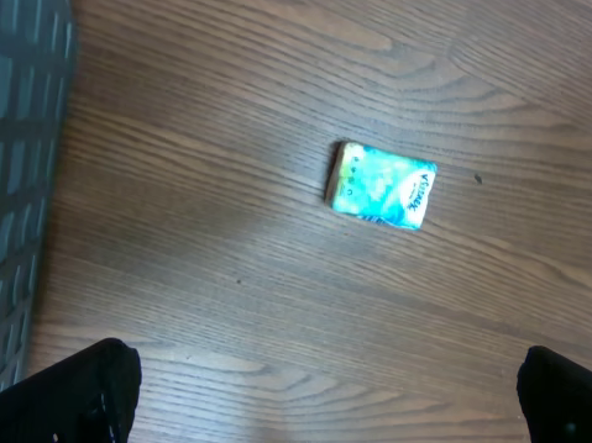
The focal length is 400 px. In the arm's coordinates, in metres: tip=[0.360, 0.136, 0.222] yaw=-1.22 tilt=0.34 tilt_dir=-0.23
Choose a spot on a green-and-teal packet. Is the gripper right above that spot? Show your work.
Green-and-teal packet: at (380, 182)
Where the gripper would land: (268, 215)
Gap right in the picture: about 0.081 m
Gap up in the picture: about 0.029 m
Picture right, in the arm's axes = (cos(yaw), sin(yaw)) = (cos(-1.22), sin(-1.22)) = (0.344, -0.939)
Picture up, in the arm's axes = (-sin(yaw), cos(yaw)) = (0.939, 0.344)
Move = gap right * picture right + gap up * picture up = 0.081 * (0.344, -0.939) + 0.029 * (0.939, 0.344) = (0.055, -0.066) m
New position = tip + move = (0.360, 0.136) + (0.055, -0.066) = (0.415, 0.070) m
Length of the move = sqrt(0.055^2 + (-0.066)^2) = 0.086 m
Lined up (within 0.02 m)? 0.086 >= 0.02, so no
